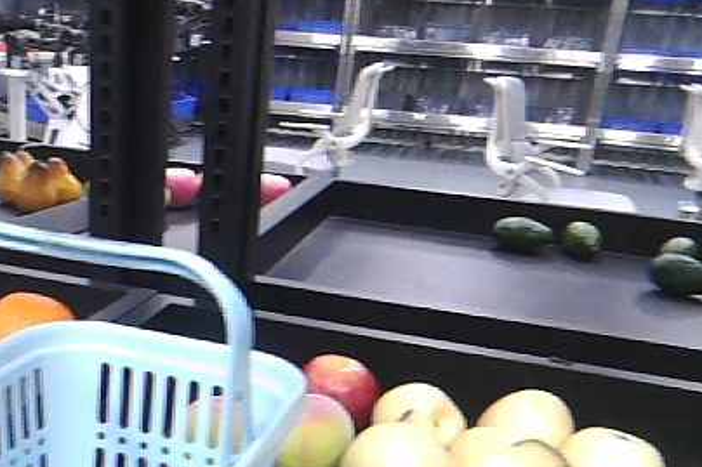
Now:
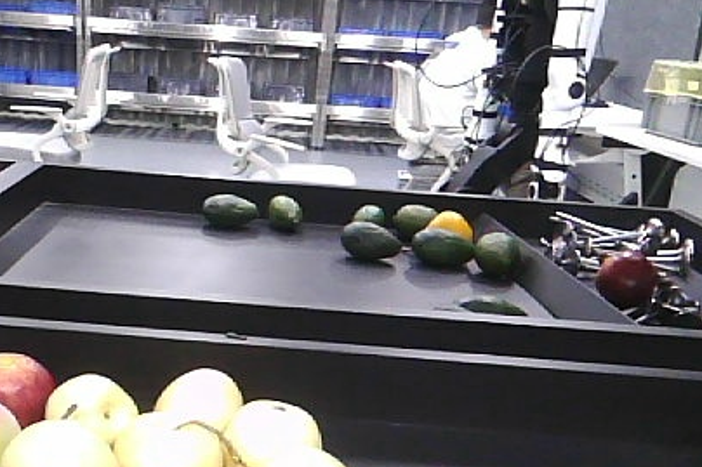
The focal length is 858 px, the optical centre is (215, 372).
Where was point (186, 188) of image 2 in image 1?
[476, 208]
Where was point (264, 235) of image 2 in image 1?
[558, 261]
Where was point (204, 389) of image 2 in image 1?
[536, 410]
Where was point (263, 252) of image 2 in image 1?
[559, 278]
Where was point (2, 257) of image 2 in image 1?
[300, 265]
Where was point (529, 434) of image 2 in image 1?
out of view
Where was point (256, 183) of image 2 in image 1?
[548, 206]
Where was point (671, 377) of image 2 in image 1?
out of view
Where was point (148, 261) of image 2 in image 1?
[440, 279]
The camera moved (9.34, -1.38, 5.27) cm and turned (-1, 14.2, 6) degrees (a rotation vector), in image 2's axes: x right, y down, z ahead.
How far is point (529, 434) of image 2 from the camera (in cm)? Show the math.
Same point in image 1: out of view, so can't triangulate
Depth by eye ≈ 82.6 cm
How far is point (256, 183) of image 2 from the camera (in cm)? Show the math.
Same point in image 1: (548, 206)
Lens distortion: small
Corrected for the turn = (548, 206) rotated by (1, -14.2, -6) degrees = (303, 179)
Disparity in x = 303 - 256 = 47 px
Pixels from centre = 303 - 215 = 88 px
Depth = (focal length * move right - pixels from centre * move ahead) / disparity = (858 * 9.34 - 88 * 5.27) / 47 = (8013.72 - 463.76) / 47 = 7549.96 / 47 = 160.6 cm
